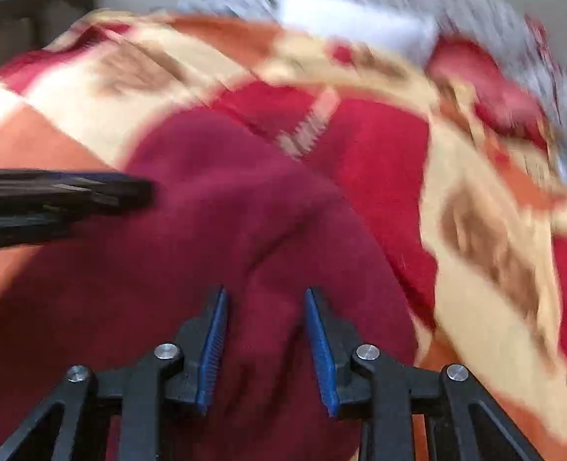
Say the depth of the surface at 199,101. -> Approx. 0.284 m
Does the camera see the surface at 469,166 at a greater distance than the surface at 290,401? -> Yes
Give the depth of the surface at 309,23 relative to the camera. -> Approx. 0.611 m
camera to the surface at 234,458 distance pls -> Approx. 0.082 m
